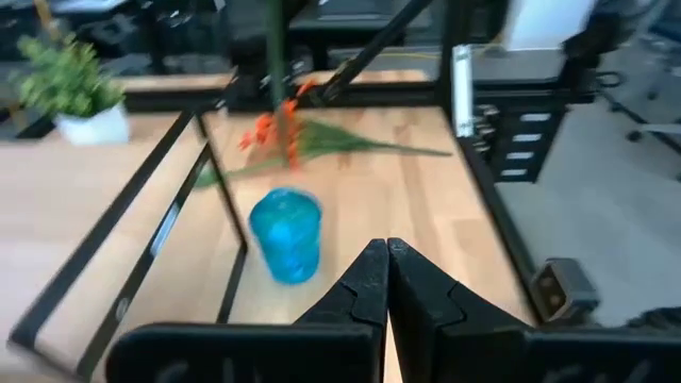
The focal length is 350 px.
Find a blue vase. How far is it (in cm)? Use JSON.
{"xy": [284, 218], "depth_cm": 32.2}
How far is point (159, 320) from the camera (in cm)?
35.1
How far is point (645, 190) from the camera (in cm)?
175.2
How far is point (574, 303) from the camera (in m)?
0.284
